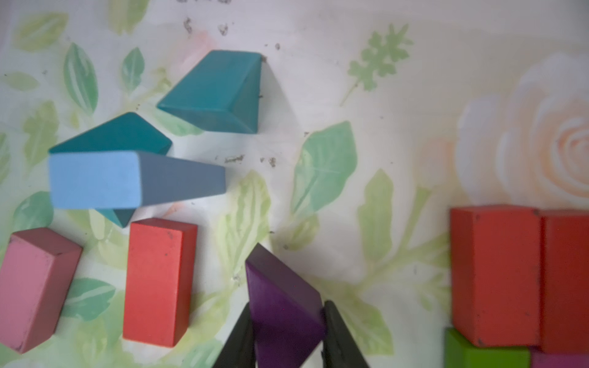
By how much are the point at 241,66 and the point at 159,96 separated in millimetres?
53

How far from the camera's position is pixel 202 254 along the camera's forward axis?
12.1 centimetres

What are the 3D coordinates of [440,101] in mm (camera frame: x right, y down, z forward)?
(77, -43, 104)

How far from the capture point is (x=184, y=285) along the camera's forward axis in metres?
0.114

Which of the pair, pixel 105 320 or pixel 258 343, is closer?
pixel 258 343

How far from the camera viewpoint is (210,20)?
4.38 inches

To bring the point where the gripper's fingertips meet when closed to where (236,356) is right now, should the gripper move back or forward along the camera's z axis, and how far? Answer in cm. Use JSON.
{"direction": "back", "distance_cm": 3.1}

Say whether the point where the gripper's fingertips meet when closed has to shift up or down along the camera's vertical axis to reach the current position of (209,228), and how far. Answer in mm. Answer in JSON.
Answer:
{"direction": "up", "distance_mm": 31}

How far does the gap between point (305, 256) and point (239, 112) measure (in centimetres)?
7.7

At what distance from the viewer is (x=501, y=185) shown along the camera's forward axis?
0.342 feet

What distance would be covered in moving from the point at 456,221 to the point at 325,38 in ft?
0.357

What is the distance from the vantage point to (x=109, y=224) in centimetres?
12.4

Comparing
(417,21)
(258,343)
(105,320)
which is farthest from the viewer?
(105,320)

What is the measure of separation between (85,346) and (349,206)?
0.184 m

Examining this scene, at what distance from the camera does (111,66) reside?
117 mm

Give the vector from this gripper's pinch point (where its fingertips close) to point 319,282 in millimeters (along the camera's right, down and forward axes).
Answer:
(16, -4, 20)

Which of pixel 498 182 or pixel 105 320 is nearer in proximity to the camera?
pixel 498 182

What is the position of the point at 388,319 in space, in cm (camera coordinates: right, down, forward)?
(5.5, 6.5, 11.3)

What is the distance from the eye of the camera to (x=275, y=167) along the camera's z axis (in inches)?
4.47

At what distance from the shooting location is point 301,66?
10.9 centimetres

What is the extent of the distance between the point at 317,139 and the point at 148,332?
13.4 cm

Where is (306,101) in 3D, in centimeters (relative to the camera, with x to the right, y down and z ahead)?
(0.9, -4.5, 11.0)

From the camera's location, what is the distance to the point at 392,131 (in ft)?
0.352

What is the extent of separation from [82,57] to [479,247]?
0.227 m

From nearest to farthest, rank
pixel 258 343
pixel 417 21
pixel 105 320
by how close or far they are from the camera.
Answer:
pixel 258 343, pixel 417 21, pixel 105 320

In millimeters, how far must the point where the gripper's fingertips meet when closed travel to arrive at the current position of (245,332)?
26
